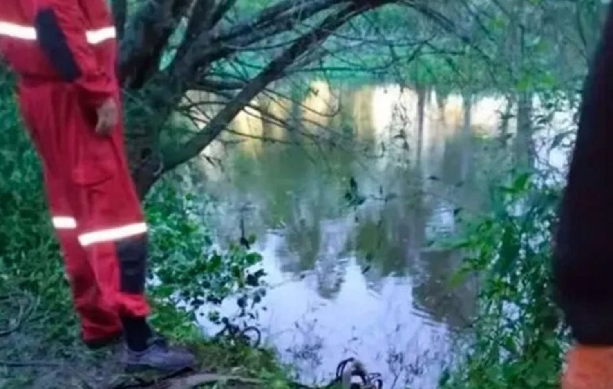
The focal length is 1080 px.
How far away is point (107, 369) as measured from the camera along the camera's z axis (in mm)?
3578

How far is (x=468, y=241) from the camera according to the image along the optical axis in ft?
13.6

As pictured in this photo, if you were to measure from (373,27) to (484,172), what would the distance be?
1.09 m

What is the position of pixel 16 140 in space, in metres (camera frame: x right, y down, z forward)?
(-1.21, -0.22, 4.50)

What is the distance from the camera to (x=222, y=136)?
23.8 feet

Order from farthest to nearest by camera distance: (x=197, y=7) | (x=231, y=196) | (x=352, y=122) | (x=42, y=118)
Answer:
(x=231, y=196) → (x=352, y=122) → (x=197, y=7) → (x=42, y=118)

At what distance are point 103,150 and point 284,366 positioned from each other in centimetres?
241

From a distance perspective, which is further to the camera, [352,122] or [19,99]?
[352,122]

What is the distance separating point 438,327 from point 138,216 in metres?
5.69

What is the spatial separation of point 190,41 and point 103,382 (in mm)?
3026

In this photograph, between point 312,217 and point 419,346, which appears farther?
point 312,217

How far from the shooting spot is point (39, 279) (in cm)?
449

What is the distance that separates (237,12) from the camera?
22.4 ft

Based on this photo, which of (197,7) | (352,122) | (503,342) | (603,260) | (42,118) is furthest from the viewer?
(352,122)

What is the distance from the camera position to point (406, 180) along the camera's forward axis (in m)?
9.45

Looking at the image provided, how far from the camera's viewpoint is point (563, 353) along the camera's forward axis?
338 centimetres

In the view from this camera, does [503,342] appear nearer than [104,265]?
No

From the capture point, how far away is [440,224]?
9195 mm

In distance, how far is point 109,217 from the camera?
3.36 meters

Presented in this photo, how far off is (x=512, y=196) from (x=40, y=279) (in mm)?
1991

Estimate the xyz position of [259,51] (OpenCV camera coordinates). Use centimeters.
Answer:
(-29, -87, 659)

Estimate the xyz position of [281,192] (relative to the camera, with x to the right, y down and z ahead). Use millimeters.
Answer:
(-264, -21, 11312)

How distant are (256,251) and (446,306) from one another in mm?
1732
